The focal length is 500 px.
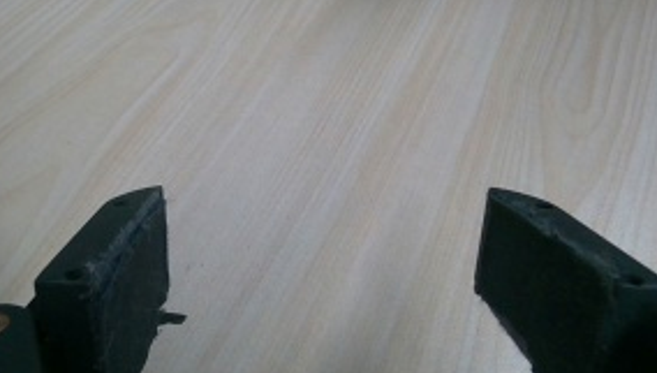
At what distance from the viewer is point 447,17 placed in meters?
0.23

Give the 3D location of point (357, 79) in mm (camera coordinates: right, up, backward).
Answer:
(11, 44, -209)

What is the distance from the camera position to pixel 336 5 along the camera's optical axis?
23.7cm

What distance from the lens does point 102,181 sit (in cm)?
17.4

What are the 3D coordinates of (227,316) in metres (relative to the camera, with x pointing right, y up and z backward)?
(-0.030, -0.039, -0.148)

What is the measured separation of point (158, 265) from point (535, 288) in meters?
0.07

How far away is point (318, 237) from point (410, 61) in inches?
3.72

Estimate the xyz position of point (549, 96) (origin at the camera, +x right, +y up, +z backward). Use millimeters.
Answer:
(87, 36, -209)

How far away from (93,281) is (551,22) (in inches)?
9.13

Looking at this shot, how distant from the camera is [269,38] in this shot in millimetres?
223

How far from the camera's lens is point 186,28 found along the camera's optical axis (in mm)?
224

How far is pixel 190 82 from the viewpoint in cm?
20.5

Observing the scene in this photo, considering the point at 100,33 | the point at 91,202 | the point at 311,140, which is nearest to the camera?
the point at 91,202

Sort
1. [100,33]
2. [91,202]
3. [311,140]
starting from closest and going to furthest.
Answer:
[91,202]
[311,140]
[100,33]

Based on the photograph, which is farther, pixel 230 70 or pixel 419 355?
pixel 230 70

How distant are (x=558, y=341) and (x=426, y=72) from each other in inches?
5.87

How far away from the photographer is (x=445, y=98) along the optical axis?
205 millimetres

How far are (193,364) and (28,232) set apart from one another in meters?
0.07

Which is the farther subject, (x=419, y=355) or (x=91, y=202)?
(x=91, y=202)

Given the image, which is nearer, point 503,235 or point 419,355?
point 503,235

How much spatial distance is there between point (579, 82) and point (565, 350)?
0.534 feet

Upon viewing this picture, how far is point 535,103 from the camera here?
0.676 feet

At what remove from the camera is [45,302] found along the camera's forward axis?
0.218 feet
